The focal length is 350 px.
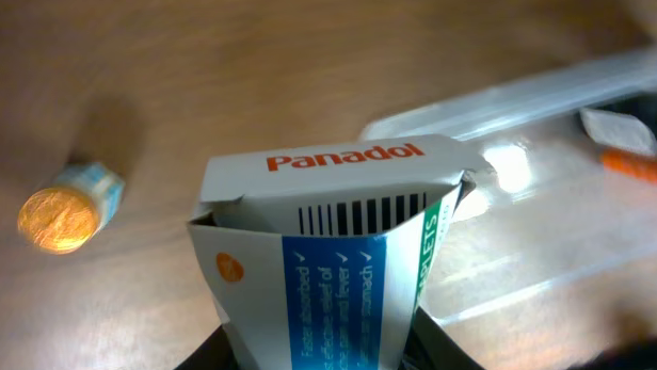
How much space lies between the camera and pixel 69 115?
229mm

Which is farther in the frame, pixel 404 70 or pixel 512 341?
pixel 512 341

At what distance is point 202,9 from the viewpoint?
0.224 metres

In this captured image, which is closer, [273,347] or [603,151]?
[273,347]

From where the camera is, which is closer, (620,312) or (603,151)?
(603,151)

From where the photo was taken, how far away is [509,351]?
41.8cm

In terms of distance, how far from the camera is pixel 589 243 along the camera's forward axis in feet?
1.251

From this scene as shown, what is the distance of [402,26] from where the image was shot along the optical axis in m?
0.254

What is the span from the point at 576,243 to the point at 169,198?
0.415m

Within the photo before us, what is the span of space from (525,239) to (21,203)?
1.435 feet

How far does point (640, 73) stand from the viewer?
0.315 m

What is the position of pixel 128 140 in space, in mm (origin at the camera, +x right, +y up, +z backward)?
(-140, 31, -242)

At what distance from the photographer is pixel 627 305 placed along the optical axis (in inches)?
17.26

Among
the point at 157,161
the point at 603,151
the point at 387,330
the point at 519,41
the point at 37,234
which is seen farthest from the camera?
the point at 603,151

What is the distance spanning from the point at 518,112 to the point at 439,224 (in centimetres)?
29.1

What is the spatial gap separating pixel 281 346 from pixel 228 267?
0.059 ft

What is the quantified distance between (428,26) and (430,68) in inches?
1.23

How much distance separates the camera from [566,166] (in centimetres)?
33.5

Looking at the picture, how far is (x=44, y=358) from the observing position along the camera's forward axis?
0.938 feet

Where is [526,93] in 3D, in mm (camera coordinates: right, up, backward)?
(172, 80, -296)

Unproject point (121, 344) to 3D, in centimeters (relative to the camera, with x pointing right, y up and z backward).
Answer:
(-17.9, -13.8, -29.7)

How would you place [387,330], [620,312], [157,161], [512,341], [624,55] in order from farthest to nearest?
1. [620,312]
2. [512,341]
3. [624,55]
4. [157,161]
5. [387,330]

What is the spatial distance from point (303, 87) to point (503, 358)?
0.405 meters
